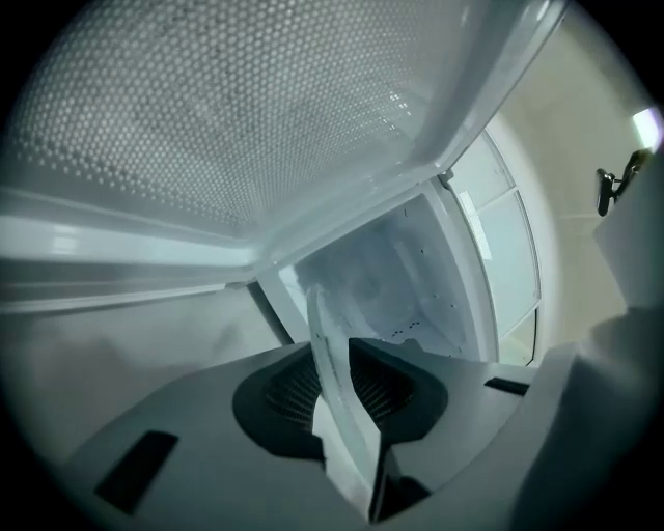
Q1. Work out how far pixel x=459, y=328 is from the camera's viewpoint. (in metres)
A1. About 0.216m from the camera.

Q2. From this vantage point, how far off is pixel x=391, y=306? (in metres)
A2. About 0.407m from the camera.

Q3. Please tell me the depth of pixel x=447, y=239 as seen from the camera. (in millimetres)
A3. The depth is 146mm.

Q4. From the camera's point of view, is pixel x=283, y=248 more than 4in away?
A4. Yes.

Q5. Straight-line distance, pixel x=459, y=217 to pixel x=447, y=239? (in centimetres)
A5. Somewhere around 2.9cm.

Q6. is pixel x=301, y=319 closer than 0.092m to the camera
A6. No.

